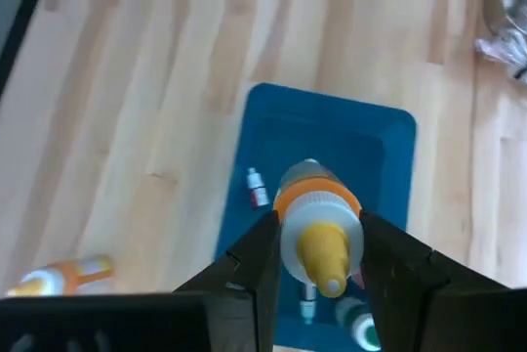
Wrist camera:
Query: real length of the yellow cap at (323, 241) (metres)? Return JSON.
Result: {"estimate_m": 0.021}
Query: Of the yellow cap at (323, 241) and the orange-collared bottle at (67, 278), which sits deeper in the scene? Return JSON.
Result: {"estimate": "orange-collared bottle"}
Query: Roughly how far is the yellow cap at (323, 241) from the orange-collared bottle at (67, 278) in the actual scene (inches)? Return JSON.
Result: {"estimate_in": 11.4}
